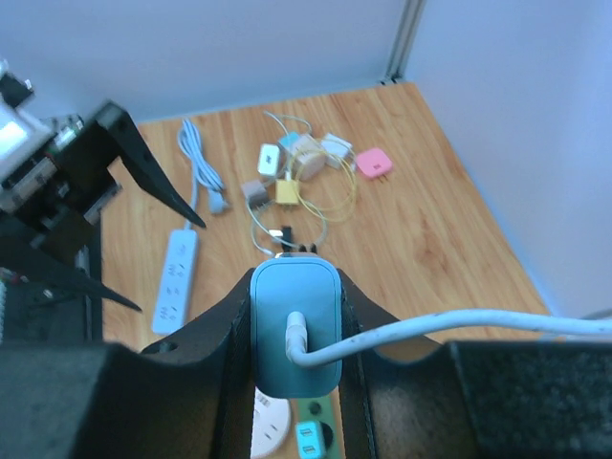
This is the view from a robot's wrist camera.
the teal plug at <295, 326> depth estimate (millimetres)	104
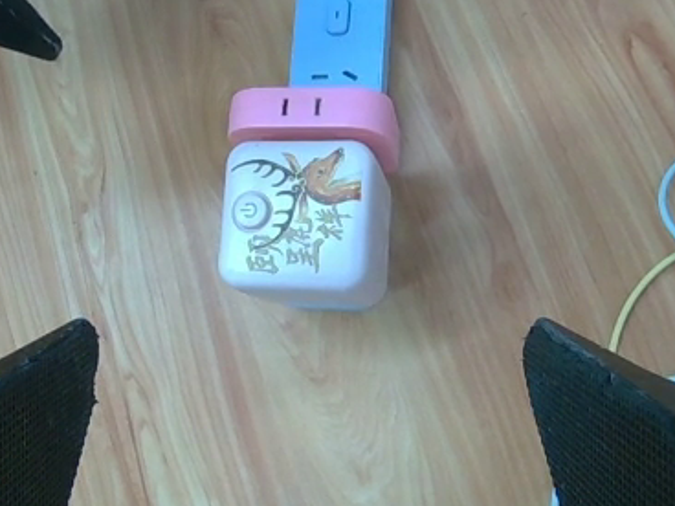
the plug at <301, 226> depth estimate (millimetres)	255
